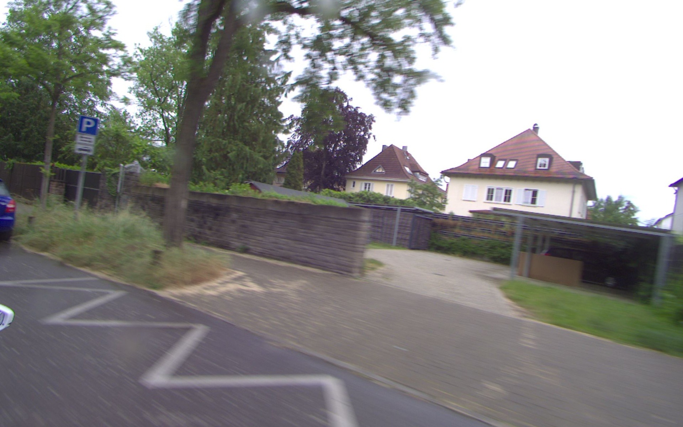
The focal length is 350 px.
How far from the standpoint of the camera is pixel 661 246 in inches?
450

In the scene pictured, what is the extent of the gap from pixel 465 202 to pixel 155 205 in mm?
30980

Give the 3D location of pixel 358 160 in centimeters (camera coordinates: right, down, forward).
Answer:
(223, -885, 5131)

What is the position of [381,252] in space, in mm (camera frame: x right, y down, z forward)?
(1861, 1371, 17176)

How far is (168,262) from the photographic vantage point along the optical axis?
22.3ft

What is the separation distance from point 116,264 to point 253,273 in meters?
2.59

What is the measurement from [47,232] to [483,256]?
20694mm

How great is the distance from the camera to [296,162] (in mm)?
31153

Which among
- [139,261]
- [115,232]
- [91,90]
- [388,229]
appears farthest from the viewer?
[388,229]

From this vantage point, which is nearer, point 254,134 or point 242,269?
point 242,269

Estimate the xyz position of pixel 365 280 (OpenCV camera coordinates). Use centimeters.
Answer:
(55, 133, 849)

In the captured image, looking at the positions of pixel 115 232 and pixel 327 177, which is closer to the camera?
pixel 115 232

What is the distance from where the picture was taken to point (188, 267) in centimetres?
661

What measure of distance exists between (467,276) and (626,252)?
37.0ft

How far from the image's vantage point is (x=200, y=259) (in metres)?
7.03

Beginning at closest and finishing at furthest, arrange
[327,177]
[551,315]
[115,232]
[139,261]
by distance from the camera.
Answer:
[139,261] < [551,315] < [115,232] < [327,177]

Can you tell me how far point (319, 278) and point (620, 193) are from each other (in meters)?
28.7

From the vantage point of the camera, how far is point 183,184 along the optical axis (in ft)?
23.7

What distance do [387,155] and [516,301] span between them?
138ft

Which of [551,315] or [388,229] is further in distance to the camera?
[388,229]

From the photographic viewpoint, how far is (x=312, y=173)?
50.9 metres

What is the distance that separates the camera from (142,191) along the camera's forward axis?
13.6m

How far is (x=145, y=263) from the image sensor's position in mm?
6362
